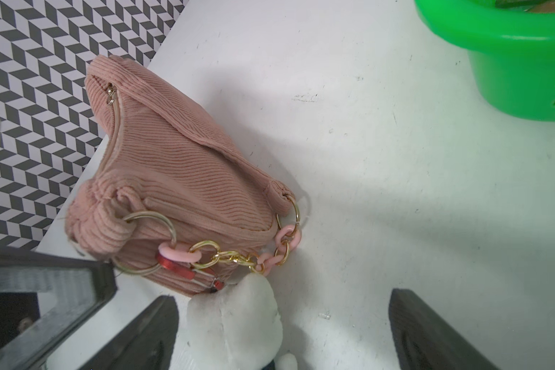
are your jaws left of the bag at (173, 193)?
1. Yes 2. No

2

Tell me: right or left, which direction moves the gripper toward the basket at (529, 51)?
1. right 2. left

1

Can you tell me if the basket at (529, 51) is right or left of the zipper at (111, 91) in this shot?
1. left 2. right

2

What depth direction, closer to the camera or farther from it, takes the zipper at (111, 91) to the basket at (529, 51)?
1. farther 2. closer

2

Ignoring horizontal offset, is the bag at (173, 193) down or up from the zipper at (111, 91) in the frame?
1. down 2. up

1

In the frame, which way do you look from the basket at (529, 51) to find the bag at (173, 193): down or up?
1. down 2. up

1

If the basket at (529, 51) stays put, does the bag at (173, 193) need a nudge closer to the camera or farther from the camera to meet it?
1. farther 2. closer

2

